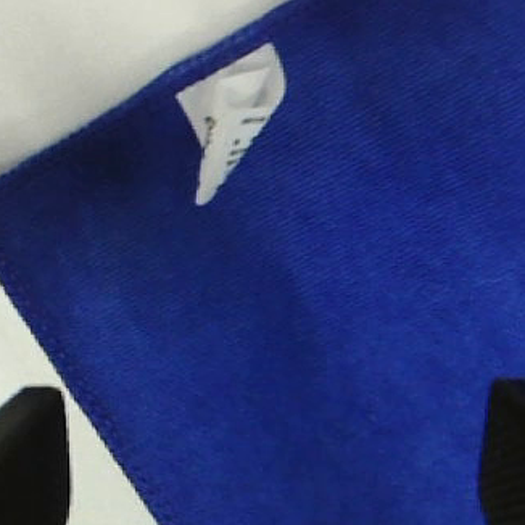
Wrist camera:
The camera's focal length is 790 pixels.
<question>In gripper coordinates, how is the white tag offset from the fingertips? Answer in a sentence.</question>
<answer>The move that takes the tool tip to the white tag, in its own frame, is 0.8 centimetres to the left, 3.5 centimetres up and 8.2 centimetres forward.</answer>
